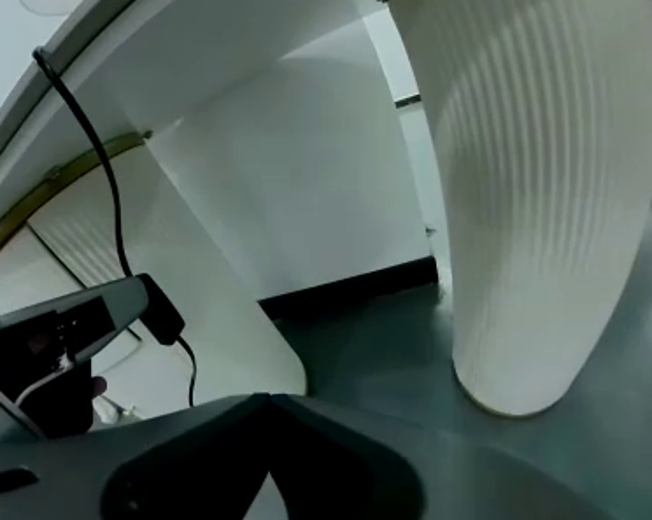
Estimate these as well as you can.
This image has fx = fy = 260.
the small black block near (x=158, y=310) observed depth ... 17.3 centimeters
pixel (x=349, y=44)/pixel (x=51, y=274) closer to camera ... Pixel (x=51, y=274)
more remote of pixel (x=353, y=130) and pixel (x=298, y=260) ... Pixel (x=298, y=260)
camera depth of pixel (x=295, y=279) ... 85.1 centimeters
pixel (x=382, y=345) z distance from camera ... 73.6 centimeters
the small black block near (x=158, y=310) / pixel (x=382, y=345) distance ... 66.4 centimeters
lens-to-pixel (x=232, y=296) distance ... 48.9 centimeters
